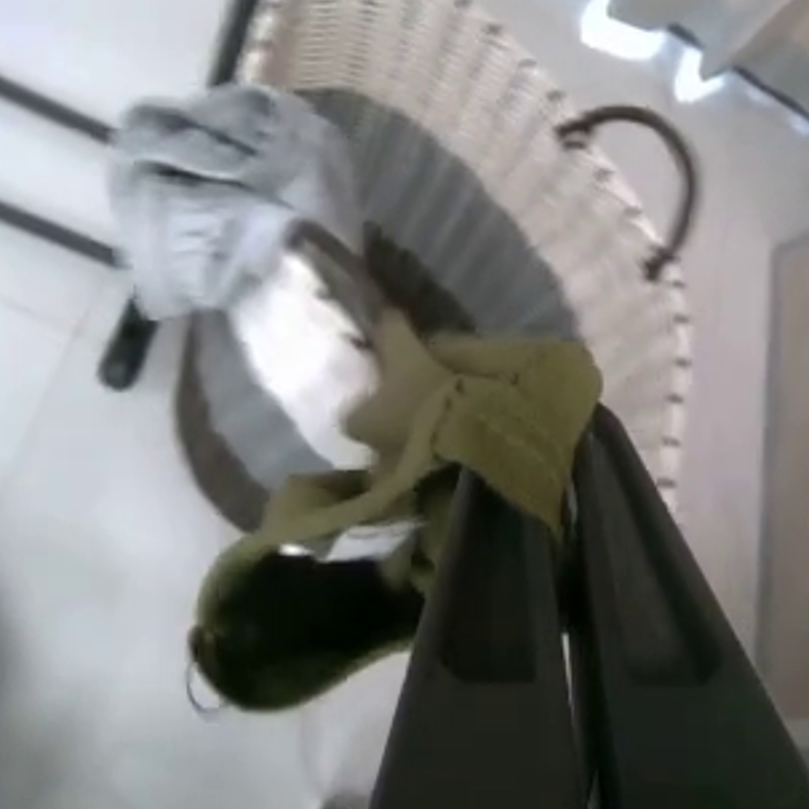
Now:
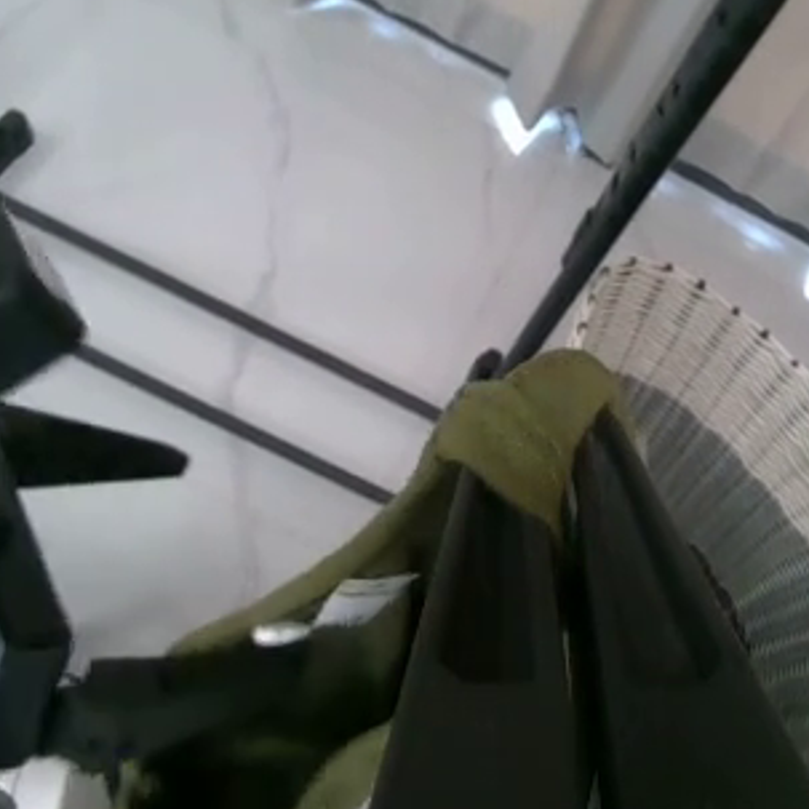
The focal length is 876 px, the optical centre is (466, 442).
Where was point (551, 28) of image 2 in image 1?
out of view
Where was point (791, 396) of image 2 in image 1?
[529, 104]
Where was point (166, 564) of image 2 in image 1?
out of view
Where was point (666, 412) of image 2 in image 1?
[408, 138]
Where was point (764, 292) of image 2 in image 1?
[539, 29]
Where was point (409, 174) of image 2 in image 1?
out of view
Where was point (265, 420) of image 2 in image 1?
out of view
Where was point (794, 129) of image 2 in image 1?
out of view
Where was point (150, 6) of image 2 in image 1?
out of view
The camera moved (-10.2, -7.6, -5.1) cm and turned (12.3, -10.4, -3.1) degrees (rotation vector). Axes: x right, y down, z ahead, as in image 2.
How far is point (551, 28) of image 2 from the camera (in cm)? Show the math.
Same point in image 1: out of view, so can't triangulate
Estimated depth ≈ 133.8 cm
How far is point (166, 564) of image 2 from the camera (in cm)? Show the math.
Same point in image 1: out of view, so can't triangulate
Estimated depth ≈ 99.6 cm
